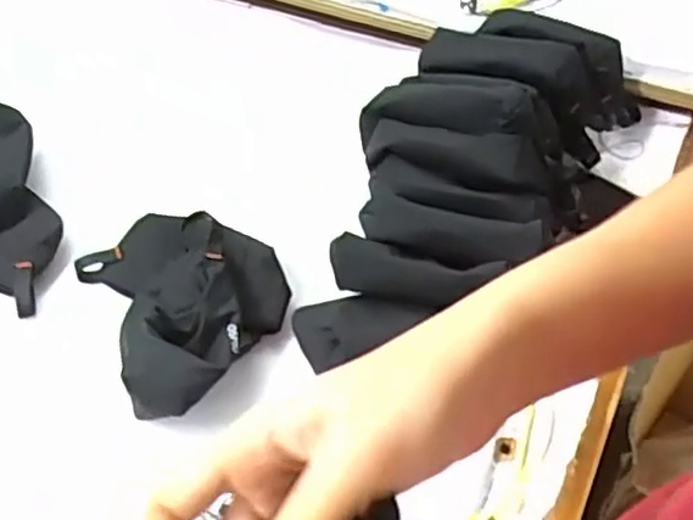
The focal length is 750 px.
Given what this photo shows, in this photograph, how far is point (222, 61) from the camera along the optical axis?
1.114m

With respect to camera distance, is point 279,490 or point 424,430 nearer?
point 424,430

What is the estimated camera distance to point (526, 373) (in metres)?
0.276

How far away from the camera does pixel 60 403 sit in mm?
673

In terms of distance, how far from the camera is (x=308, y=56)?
103.9cm

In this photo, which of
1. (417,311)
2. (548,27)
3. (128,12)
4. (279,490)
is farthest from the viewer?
(128,12)

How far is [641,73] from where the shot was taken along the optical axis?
32.45 inches

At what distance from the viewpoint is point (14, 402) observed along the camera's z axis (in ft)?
2.217

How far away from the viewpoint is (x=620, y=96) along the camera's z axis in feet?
2.670

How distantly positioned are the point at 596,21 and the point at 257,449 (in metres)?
1.079

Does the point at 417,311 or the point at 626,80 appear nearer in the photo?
the point at 417,311

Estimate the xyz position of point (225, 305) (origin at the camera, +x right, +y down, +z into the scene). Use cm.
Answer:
(-10.5, 3.9, 65.0)

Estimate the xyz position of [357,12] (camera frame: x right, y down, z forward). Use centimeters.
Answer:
(1.4, -31.2, 94.5)

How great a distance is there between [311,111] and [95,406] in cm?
59.2

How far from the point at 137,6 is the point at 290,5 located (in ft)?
0.911

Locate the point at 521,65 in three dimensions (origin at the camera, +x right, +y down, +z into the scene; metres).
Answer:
(0.172, -0.191, 0.736)

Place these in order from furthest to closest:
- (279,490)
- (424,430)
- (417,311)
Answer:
(417,311) > (279,490) > (424,430)

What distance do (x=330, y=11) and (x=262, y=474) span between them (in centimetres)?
81.4

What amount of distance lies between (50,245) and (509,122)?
0.468 meters

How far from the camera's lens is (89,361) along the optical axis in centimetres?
69.1

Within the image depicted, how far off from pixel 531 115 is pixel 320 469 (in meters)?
0.546

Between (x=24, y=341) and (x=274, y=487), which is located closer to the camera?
(x=274, y=487)

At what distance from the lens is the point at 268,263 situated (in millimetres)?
694
